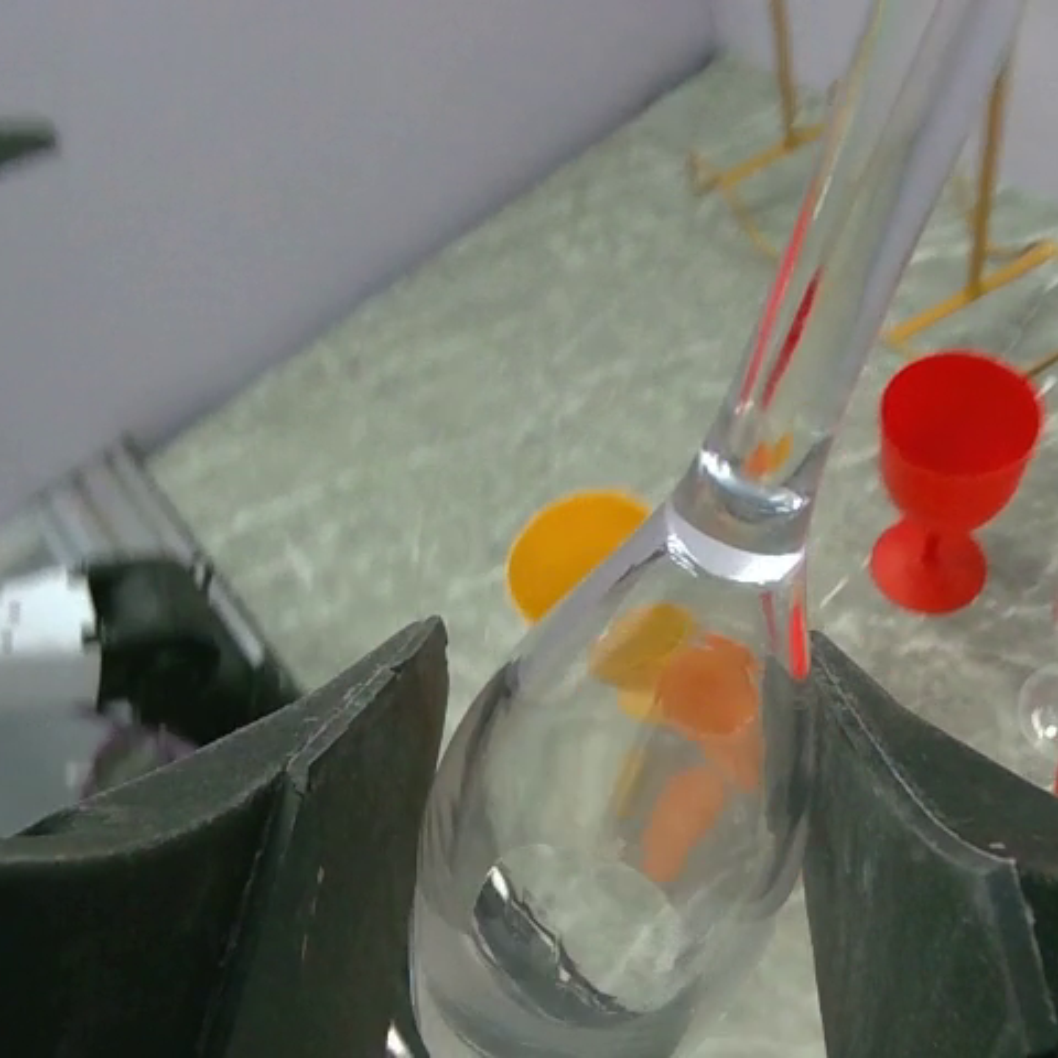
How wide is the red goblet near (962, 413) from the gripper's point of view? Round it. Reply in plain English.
roughly 3 inches
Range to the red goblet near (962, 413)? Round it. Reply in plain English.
Somewhere near 21 inches.
